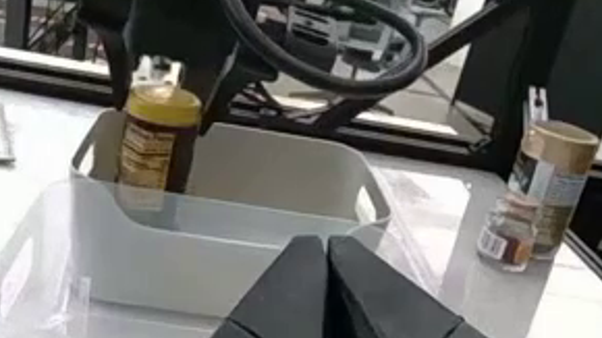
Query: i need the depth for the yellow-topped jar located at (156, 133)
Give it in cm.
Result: About 41.4 cm
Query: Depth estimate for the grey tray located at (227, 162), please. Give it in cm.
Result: About 51.3 cm
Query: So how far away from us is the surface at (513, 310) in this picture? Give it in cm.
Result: About 51.1 cm
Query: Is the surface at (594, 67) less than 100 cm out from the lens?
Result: No
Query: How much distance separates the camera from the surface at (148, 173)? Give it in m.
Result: About 0.419 m
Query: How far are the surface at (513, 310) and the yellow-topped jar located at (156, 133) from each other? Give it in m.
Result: About 0.295 m
